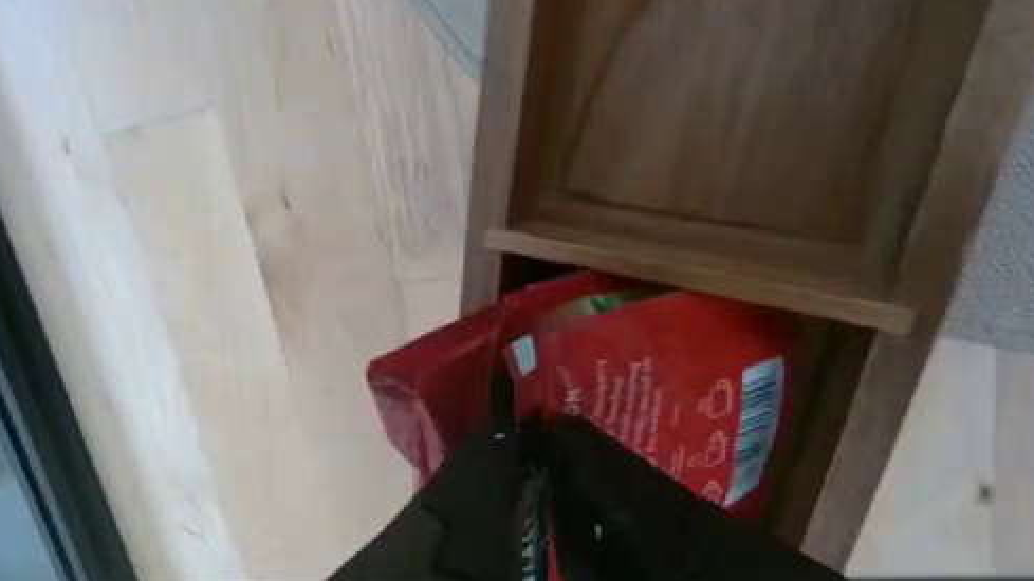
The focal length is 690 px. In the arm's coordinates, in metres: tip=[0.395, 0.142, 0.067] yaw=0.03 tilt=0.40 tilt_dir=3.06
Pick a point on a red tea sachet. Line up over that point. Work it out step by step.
Red tea sachet: pixel (656, 402)
Where the gripper would land: (608, 312)
Error right in the image: about 0.019 m
Error up in the image: about 0.001 m
Image right, in the arm's axes = (cos(yaw), sin(yaw)) = (cos(0.03), sin(0.03)) = (1.000, 0.030)
Image up, in the arm's axes = (-sin(yaw), cos(yaw)) = (-0.030, 1.000)
Move = error right * image right + error up * image up = 0.019 * (1.000, 0.030) + 0.001 * (-0.030, 1.000) = (0.019, 0.002) m
Goal = tip + move = (0.395, 0.142) + (0.019, 0.002) = (0.414, 0.144) m
Distance to move = sqrt(0.019^2 + 0.002^2) = 0.019 m
Lined up to begin with (within 0.02 m)? 0.019 < 0.02, so yes
